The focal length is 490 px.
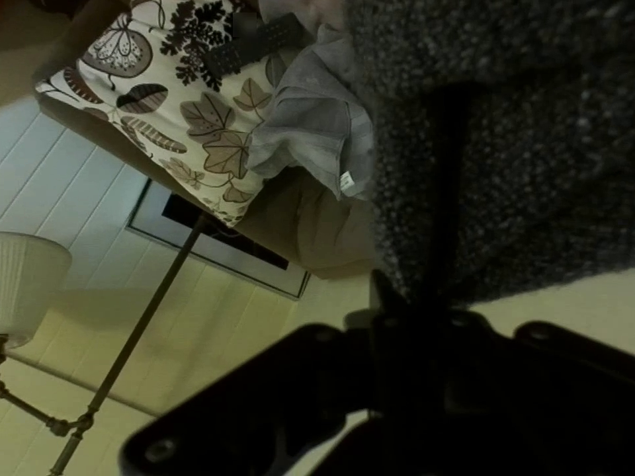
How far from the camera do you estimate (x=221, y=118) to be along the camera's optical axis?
34.09 inches

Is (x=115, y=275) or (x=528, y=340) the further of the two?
(x=115, y=275)

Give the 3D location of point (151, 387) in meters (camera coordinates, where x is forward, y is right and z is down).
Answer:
(1.231, -0.424, 0.382)

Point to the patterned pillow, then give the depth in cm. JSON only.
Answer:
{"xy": [166, 98], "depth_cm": 83.9}

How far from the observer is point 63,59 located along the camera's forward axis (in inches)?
36.29

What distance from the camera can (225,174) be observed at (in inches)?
36.88

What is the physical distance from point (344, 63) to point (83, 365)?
0.937 meters

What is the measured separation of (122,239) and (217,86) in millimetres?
599

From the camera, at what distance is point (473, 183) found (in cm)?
12.5

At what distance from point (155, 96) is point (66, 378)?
0.731 metres

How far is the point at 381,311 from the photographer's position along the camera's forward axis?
138mm

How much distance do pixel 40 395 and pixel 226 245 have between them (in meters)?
0.569

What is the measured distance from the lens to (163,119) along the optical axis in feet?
2.808

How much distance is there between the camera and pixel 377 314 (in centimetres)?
13.5

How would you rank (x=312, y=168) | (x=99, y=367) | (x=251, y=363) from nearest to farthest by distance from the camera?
(x=251, y=363) < (x=312, y=168) < (x=99, y=367)

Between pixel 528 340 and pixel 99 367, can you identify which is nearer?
pixel 528 340

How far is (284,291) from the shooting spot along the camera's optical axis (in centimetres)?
141.1

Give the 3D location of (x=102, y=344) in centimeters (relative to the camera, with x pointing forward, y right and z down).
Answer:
(119.7, -53.2, 26.3)
